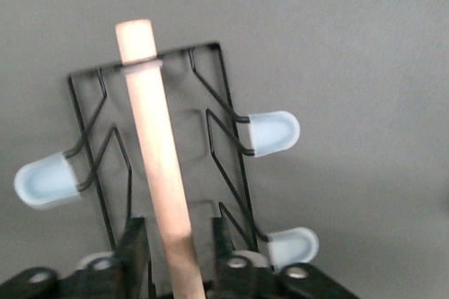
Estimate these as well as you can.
1. Please state the horizontal and vertical adjustment that aligns the gripper's axis with the rod @ x=177, y=248. A rough figure will do.
left by 0 mm, up by 8 mm
